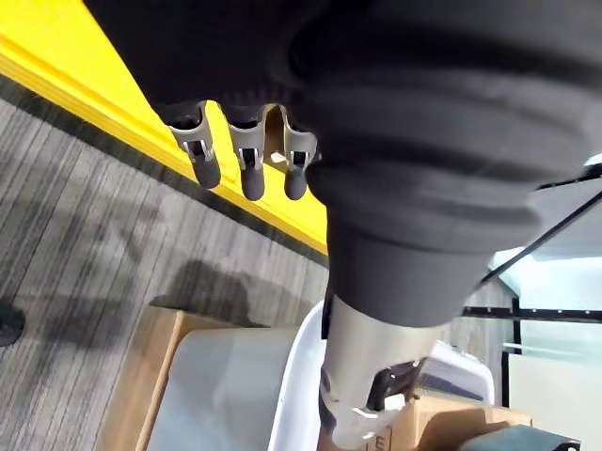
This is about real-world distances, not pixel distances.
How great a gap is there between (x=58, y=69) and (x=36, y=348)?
16.16 inches

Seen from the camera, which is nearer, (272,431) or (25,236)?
(272,431)

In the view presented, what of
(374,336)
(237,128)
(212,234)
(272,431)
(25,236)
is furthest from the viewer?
(212,234)

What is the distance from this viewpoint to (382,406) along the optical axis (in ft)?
0.289

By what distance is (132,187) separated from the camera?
56.1 centimetres

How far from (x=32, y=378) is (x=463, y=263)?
2.062 ft

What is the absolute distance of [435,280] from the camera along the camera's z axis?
64mm

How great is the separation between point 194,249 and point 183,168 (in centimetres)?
23.6

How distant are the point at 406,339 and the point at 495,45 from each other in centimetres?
6.1

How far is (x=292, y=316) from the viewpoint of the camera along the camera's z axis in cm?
77.7

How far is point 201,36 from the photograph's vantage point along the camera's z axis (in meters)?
0.061

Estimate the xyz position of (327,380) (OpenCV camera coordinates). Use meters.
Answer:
(0.007, 0.050, 0.099)

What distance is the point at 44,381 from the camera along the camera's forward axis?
44.6 cm

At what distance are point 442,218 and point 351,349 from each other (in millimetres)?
47

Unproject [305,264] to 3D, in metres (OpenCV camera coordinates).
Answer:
(-0.005, 0.087, 0.825)

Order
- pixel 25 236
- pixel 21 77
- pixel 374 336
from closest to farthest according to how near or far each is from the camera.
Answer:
pixel 374 336, pixel 21 77, pixel 25 236

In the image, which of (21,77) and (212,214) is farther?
(212,214)

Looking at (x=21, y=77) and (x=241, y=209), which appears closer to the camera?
(x=21, y=77)

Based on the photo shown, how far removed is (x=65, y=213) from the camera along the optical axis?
1.629 feet

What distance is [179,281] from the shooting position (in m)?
0.600

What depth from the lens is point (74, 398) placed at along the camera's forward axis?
467 millimetres

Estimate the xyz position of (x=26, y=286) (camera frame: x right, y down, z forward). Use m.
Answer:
(-0.440, 0.081, 0.448)

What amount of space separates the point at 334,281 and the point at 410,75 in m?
0.053
